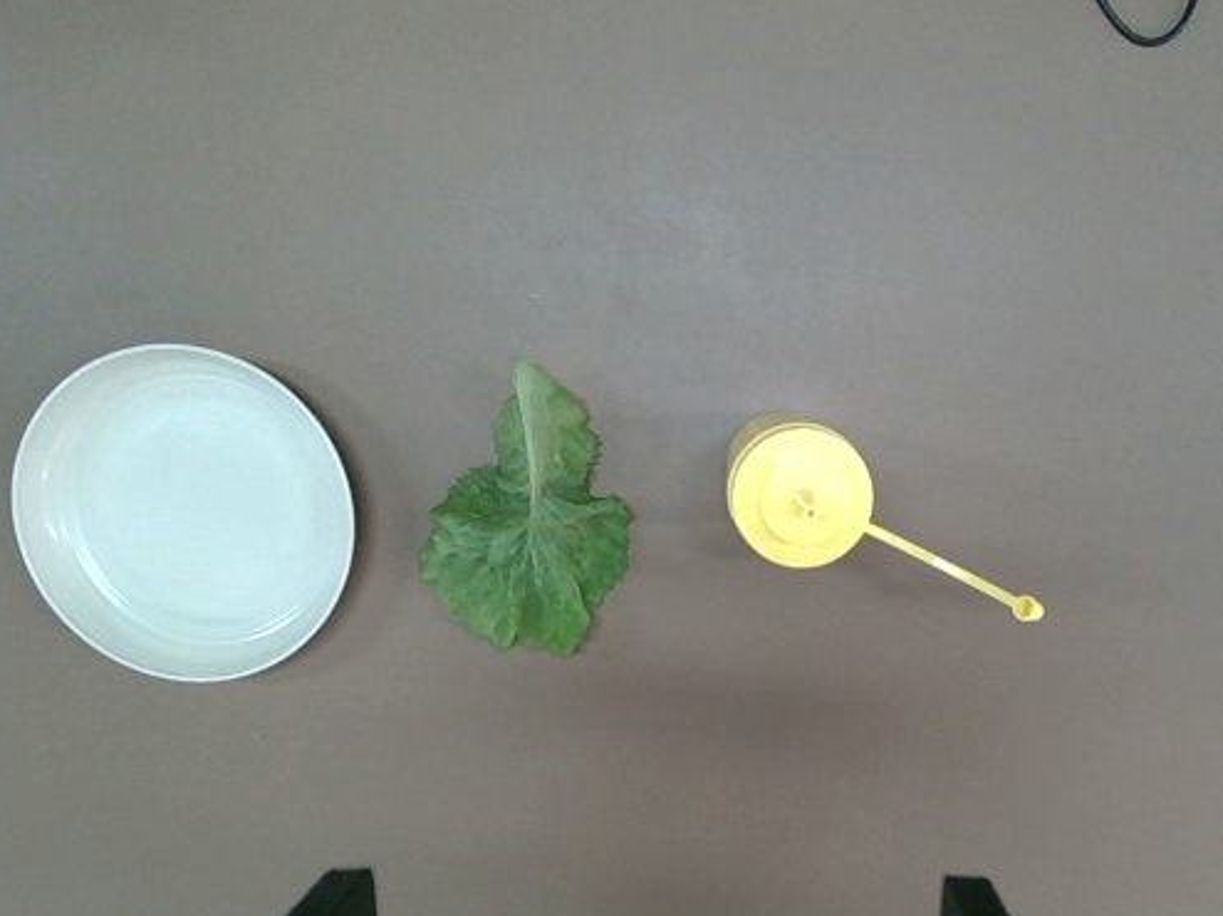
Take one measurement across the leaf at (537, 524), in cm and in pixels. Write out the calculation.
Real span ≈ 14.1 cm
Opposite edges: (475, 632), (592, 431)
Apparent span = √((592 − 475)² + (632 − 431)²) = 233 px
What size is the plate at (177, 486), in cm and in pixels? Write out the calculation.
Real span ≈ 19.6 cm
Opposite edges: (13, 513), (352, 513)
Apparent span = 352 − 13 = 339 px
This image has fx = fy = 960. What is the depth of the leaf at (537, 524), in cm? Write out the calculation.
Depth = focal length × real span / apparent span = 960 × 14.1 / 233 = 58.1 cm
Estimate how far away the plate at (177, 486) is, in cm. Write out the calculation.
Depth = focal length × real span / apparent span = 960 × 19.6 / 339 = 55.5 cm
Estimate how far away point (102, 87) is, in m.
0.536
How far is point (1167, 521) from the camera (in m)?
0.582
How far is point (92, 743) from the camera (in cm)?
60.0
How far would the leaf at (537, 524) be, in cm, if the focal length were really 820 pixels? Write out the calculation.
Depth = focal length × real span / apparent span = 820 × 14.1 / 233 = 49.6 cm
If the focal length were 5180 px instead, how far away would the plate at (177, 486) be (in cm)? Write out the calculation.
Depth = focal length × real span / apparent span = 5180 × 19.6 / 339 = 299.5 cm
